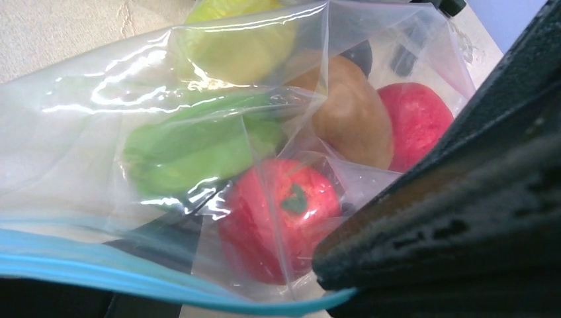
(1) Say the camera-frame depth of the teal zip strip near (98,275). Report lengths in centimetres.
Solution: Roughly 7 centimetres.
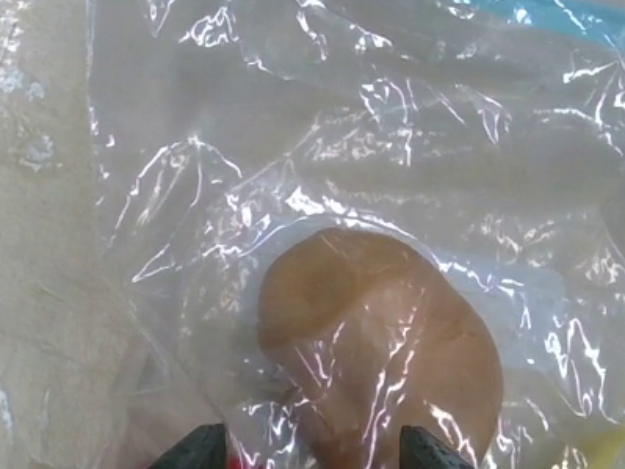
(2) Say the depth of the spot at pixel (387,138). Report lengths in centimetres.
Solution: Roughly 25 centimetres.
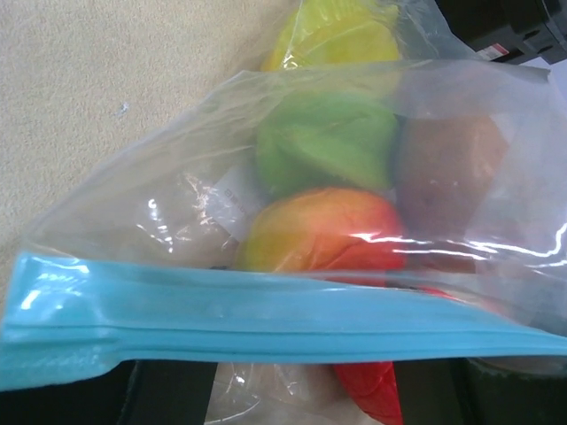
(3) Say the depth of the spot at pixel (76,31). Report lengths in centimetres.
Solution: Roughly 14 centimetres.
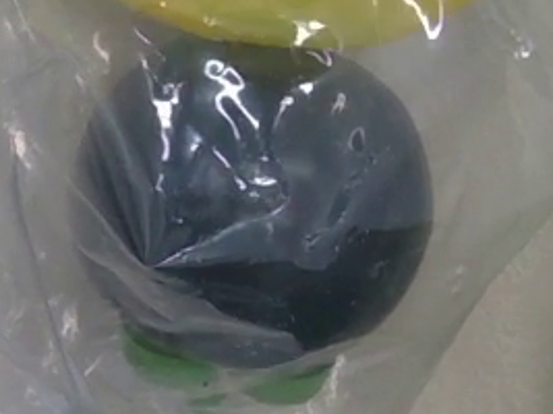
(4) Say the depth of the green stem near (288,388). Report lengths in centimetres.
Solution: Roughly 17 centimetres.
